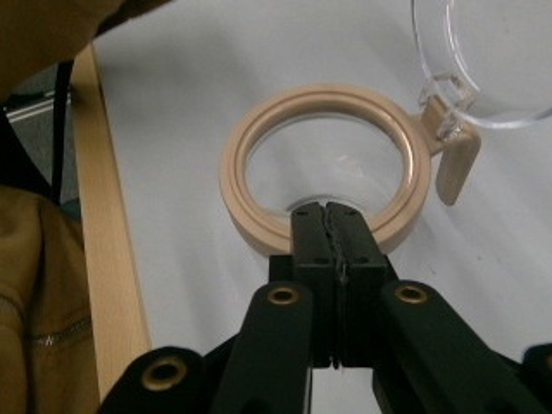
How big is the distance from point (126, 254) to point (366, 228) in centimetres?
19.5

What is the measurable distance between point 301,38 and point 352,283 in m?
0.284

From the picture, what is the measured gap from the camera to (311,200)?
23.8 cm

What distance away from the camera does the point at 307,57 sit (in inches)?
11.79

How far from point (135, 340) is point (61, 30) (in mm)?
196

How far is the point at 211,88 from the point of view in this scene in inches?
11.68

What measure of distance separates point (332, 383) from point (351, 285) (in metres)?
0.135

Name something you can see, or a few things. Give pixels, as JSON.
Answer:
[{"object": "lid", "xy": [521, 61]}]

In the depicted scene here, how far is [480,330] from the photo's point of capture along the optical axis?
0.617 feet

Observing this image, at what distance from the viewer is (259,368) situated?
0.174ft

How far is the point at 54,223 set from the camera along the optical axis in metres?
0.285

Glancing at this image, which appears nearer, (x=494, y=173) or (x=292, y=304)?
(x=292, y=304)

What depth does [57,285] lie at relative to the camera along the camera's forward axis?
0.261 meters

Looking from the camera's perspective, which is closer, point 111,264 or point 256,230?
point 256,230

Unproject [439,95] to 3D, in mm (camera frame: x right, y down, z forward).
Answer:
(61, -42, 138)

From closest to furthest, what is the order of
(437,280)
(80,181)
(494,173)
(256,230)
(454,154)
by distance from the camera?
(256,230), (454,154), (437,280), (494,173), (80,181)

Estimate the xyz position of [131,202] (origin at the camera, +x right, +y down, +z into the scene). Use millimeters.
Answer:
(-97, -3, 256)

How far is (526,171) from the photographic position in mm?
227
